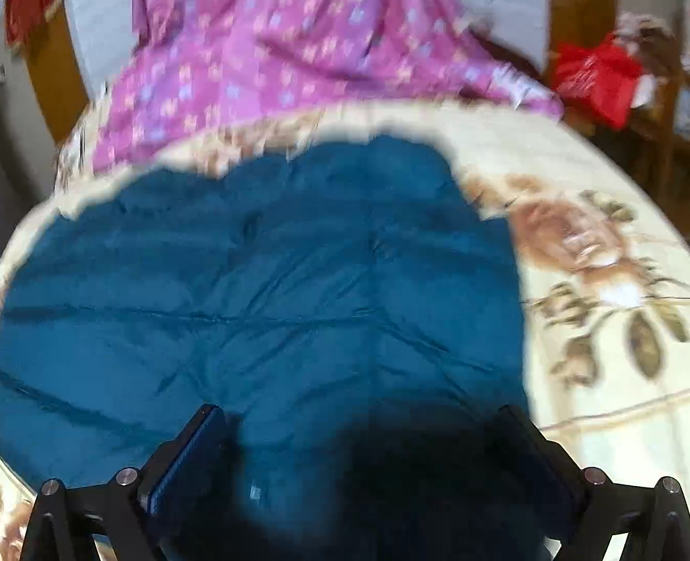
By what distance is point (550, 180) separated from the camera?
0.34 metres

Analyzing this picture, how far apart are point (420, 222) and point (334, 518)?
151 mm

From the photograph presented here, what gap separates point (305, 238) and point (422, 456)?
0.401 ft

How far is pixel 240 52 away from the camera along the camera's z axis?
691 millimetres

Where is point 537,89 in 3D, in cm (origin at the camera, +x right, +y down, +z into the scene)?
(53.4, -56.7, 67.0)

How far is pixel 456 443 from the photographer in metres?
0.10

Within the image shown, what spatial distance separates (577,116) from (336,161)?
0.98 meters

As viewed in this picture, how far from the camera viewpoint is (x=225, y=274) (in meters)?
0.17

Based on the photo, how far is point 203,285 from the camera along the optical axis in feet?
0.54

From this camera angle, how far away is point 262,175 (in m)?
0.24

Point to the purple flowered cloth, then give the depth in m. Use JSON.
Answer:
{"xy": [270, 53], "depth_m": 0.742}

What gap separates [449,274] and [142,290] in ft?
0.56

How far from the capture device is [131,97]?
59.9cm

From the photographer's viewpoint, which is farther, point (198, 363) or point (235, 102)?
point (235, 102)

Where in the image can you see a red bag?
(595, 78)

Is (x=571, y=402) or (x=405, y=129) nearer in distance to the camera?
(x=571, y=402)

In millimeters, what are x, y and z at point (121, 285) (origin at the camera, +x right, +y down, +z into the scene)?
(-139, -1, 163)

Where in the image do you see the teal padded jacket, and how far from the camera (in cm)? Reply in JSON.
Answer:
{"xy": [259, 302], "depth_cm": 15.0}

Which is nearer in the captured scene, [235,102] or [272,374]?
[272,374]

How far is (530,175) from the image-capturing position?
0.35 meters
